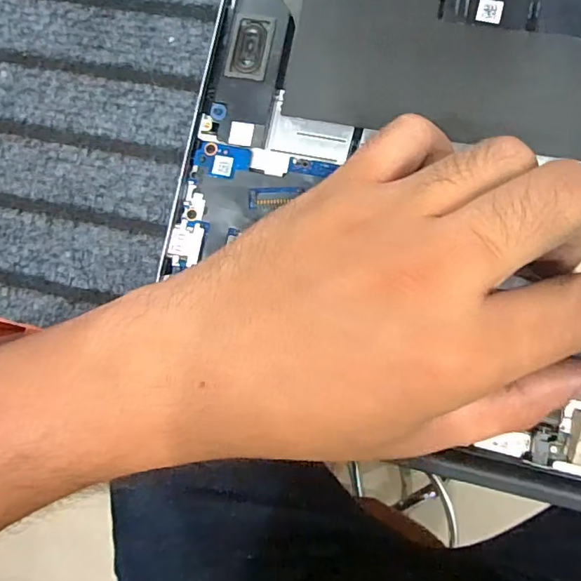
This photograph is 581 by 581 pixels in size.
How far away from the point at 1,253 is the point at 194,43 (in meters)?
0.137

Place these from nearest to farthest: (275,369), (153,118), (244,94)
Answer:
(275,369), (244,94), (153,118)

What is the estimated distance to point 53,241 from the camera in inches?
9.68

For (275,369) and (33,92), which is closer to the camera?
(275,369)

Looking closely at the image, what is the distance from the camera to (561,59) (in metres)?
0.182

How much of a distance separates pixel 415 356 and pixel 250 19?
164mm

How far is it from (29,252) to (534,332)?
22.5 cm

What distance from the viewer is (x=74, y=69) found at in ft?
0.781

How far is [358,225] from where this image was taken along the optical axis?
139 mm

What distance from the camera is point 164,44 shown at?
227mm

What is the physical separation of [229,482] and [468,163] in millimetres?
401

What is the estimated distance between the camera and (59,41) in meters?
0.238

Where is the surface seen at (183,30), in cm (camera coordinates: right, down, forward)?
(-5.1, -12.6, 22.5)

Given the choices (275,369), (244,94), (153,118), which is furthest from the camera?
(153,118)

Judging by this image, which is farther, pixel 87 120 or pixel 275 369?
pixel 87 120

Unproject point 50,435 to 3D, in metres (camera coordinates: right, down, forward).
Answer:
(-0.071, 0.041, 0.168)

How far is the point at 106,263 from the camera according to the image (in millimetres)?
242

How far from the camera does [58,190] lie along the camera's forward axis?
0.800 feet

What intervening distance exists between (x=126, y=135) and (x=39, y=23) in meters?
0.077

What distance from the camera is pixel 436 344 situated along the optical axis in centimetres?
12.4

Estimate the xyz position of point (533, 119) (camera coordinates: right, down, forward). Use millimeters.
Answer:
(100, -70, 187)

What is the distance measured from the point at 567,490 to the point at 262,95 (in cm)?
19.8
